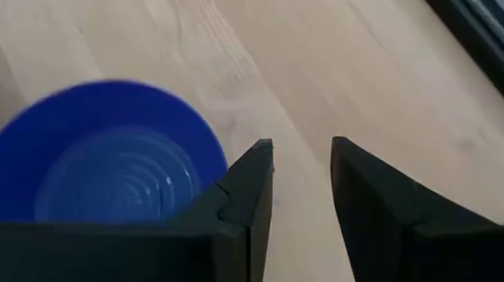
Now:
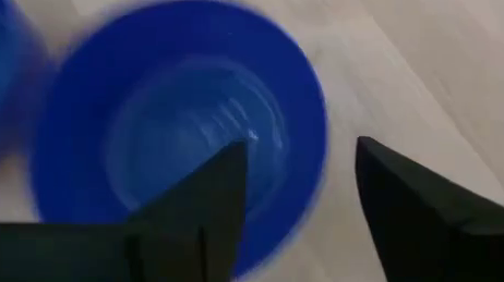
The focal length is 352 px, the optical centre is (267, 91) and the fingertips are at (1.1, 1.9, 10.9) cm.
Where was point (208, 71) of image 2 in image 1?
[130, 136]
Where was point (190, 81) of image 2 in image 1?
[113, 144]
